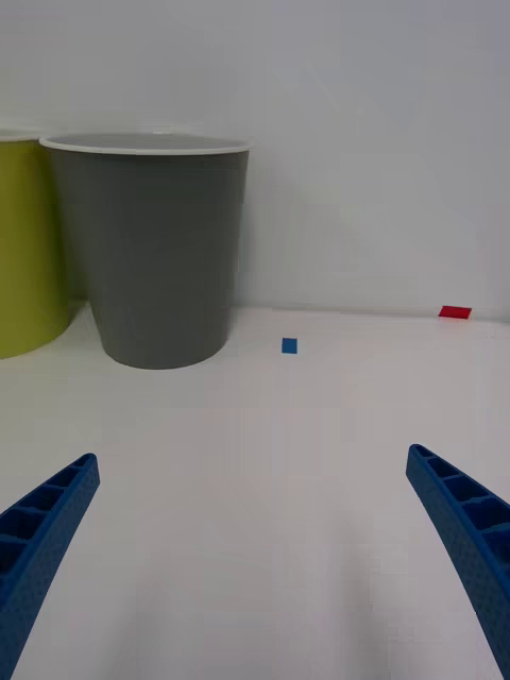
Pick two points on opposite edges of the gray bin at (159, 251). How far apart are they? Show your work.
True size ≈ 28.0 cm
Edge pixels: (138, 367), (144, 134)
Apparent size = sqrt((144 - 138)^2 + (367 - 134)^2) = 233 px
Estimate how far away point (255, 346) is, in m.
0.525
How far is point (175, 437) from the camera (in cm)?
38.0
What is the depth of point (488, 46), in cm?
44.7
